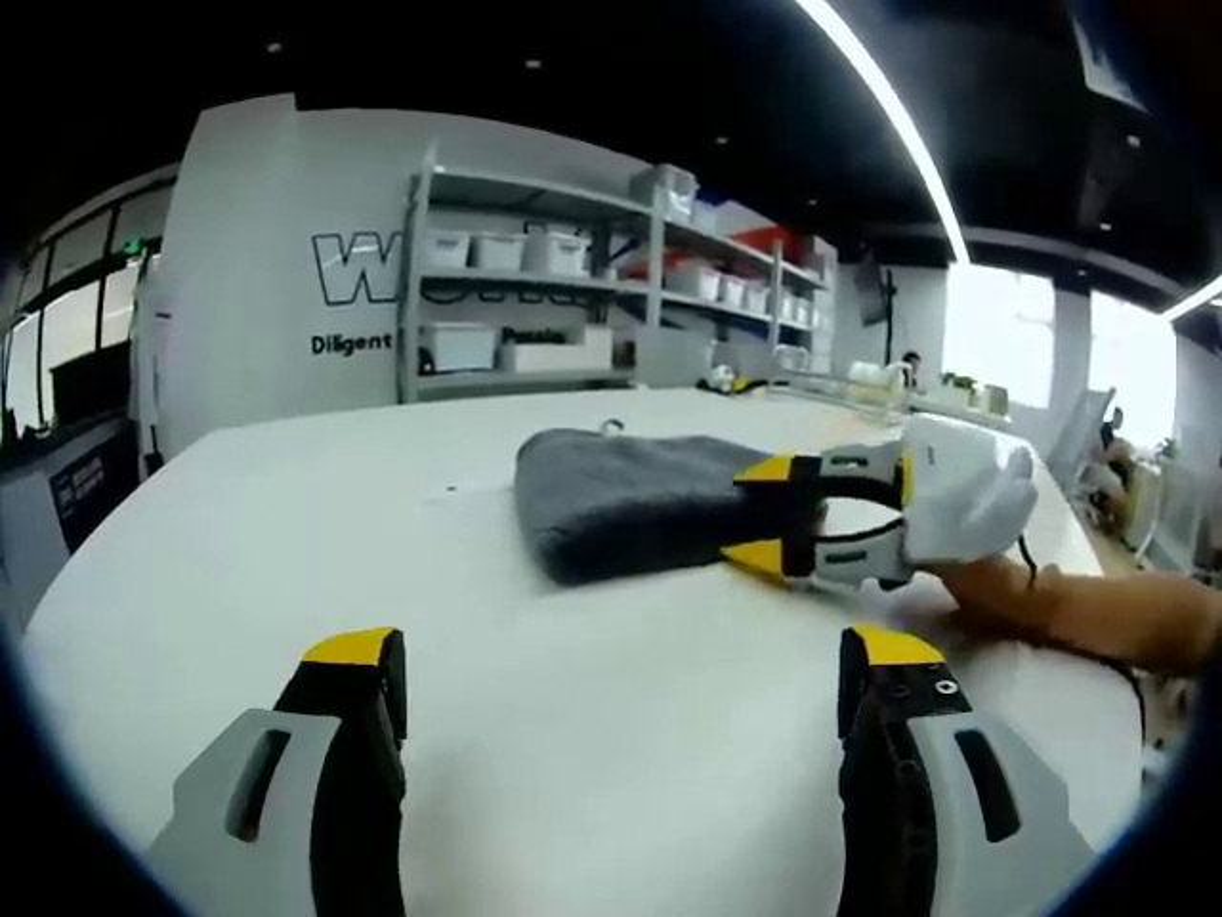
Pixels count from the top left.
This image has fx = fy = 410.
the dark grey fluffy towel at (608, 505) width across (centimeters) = 15
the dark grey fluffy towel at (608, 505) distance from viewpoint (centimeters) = 25
